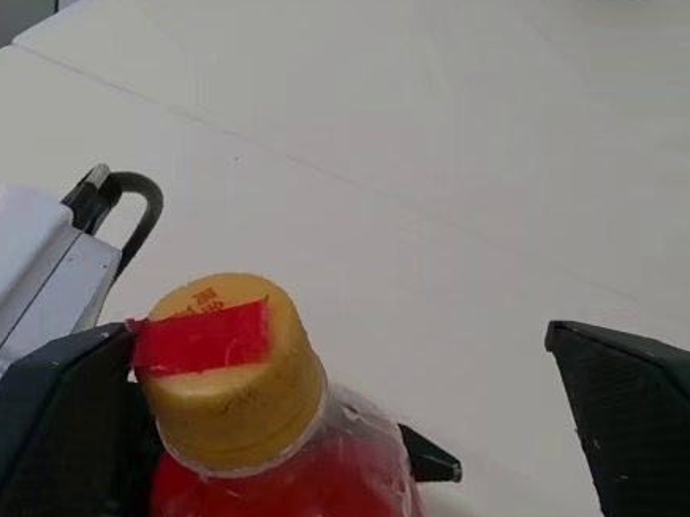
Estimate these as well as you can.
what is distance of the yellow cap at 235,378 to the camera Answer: 92 millimetres
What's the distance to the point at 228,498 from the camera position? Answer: 109 millimetres
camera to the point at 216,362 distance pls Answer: 94 millimetres
